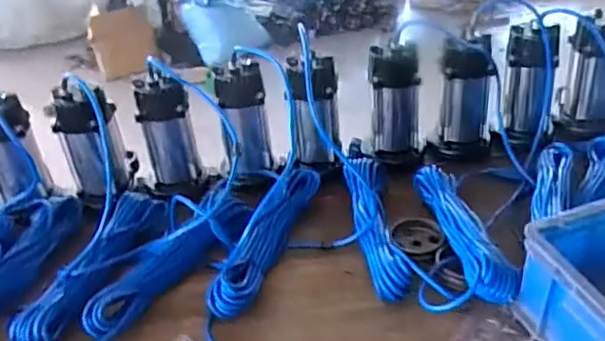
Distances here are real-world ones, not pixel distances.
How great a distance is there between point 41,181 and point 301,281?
541 millimetres

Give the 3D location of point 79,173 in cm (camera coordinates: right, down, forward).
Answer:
(-42.1, 0.6, 119.3)

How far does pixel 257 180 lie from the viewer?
3.795 ft

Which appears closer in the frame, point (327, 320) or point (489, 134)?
point (327, 320)

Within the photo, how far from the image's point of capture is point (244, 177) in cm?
114.4

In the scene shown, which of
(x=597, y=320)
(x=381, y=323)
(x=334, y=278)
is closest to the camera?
(x=597, y=320)

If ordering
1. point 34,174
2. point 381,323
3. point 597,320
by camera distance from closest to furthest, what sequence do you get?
point 597,320 < point 381,323 < point 34,174

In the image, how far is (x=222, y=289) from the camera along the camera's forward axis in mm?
924

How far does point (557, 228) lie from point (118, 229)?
70.1 cm

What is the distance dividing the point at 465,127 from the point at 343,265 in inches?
15.68

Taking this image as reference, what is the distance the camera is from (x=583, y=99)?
4.155 feet

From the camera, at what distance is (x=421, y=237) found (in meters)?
1.045

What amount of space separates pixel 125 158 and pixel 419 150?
0.579 m

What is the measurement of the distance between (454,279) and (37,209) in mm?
769

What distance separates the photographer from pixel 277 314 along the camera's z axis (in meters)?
0.945

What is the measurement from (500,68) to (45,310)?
0.896 meters

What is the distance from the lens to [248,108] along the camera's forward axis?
1192 mm

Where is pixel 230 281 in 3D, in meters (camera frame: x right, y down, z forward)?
(-0.106, 0.164, 0.933)

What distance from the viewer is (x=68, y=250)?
109.7cm

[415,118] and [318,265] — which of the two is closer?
[318,265]

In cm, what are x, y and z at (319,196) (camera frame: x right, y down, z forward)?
(3.0, 4.8, 115.3)

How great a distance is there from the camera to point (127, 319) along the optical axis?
3.077 feet
